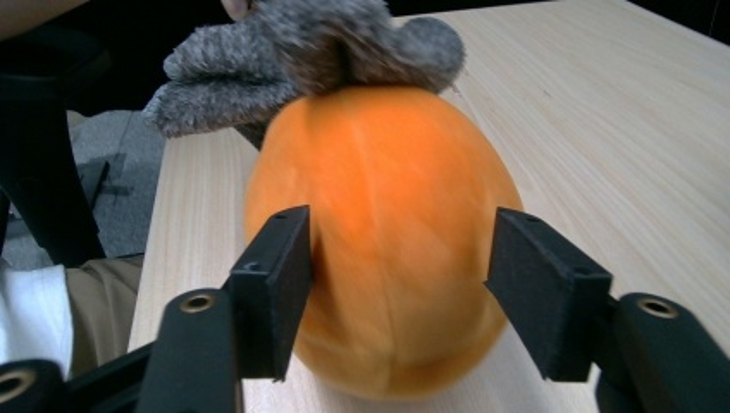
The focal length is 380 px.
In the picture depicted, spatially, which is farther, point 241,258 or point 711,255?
point 711,255

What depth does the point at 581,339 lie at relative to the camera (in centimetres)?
7.3

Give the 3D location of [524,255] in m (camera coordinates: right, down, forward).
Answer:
(0.036, 0.011, 0.085)

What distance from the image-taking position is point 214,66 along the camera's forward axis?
0.496ft

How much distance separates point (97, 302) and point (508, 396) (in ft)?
0.98

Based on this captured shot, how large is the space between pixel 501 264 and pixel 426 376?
38 mm

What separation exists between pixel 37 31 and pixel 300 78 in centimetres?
33.7

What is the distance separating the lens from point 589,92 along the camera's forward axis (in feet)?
1.17

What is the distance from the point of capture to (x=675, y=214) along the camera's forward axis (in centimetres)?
24.6

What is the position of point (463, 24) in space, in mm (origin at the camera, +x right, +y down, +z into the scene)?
(126, -231, 474)

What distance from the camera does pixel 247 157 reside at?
29.3 cm

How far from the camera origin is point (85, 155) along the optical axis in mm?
1367

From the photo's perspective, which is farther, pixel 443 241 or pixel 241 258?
pixel 443 241

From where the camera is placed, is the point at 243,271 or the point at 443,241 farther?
the point at 443,241

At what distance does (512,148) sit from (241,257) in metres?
0.27

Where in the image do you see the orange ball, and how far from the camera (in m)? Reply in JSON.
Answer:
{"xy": [388, 233], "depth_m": 0.092}

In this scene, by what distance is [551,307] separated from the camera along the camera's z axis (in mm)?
74

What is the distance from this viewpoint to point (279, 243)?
0.260 feet
